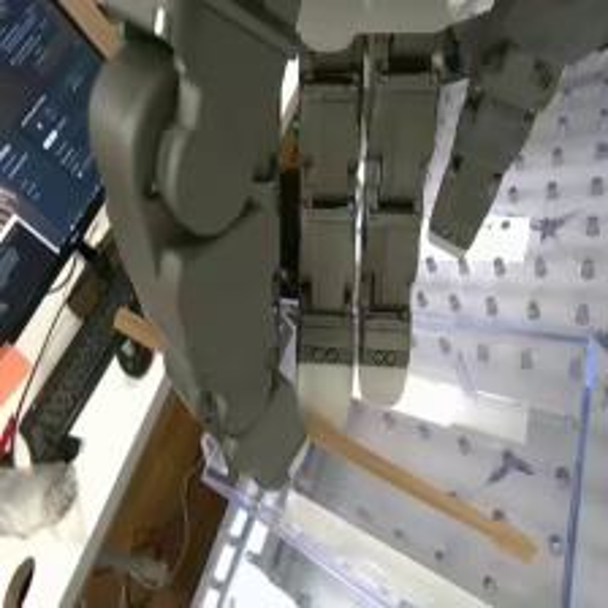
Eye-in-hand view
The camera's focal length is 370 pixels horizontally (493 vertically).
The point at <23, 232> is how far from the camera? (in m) 0.732 m
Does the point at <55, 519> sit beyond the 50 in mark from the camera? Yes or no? no
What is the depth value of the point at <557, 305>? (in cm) 22.9 cm
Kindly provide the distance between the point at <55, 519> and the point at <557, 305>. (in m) 0.627 m
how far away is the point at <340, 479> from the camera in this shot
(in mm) 254 mm
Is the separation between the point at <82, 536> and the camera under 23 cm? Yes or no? no
